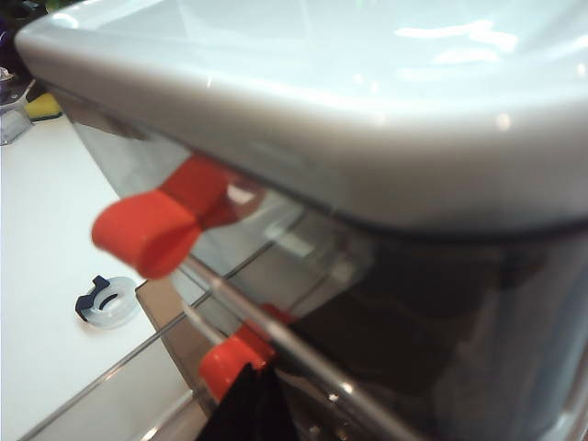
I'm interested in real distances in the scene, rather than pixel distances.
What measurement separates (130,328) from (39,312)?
0.11 meters

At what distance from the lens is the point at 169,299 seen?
24.5 cm

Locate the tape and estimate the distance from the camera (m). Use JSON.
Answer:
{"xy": [109, 301], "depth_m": 0.382}

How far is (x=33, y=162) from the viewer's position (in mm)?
679

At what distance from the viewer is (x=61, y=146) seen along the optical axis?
70.3 cm

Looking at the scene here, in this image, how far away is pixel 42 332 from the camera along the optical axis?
375 mm

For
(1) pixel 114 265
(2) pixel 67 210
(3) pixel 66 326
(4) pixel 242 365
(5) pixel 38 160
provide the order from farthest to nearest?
(5) pixel 38 160, (2) pixel 67 210, (1) pixel 114 265, (3) pixel 66 326, (4) pixel 242 365

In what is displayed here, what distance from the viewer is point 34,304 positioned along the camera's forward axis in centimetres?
40.7

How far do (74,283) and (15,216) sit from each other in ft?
0.70

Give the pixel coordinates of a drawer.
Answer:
[386, 139]

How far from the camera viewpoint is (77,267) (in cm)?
43.6

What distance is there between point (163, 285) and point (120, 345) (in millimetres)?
128

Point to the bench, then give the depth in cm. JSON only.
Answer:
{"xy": [55, 230], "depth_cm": 50.2}

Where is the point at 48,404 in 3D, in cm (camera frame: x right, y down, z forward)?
(-18.8, 13.9, 31.4)

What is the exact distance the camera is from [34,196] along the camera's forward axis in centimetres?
58.4

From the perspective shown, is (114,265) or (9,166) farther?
(9,166)

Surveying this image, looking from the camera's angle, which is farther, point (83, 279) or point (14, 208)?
point (14, 208)

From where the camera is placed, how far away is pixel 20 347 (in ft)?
1.20

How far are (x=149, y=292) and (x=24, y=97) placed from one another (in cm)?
80.4

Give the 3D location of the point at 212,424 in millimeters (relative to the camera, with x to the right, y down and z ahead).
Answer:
(-16, 39, 79)
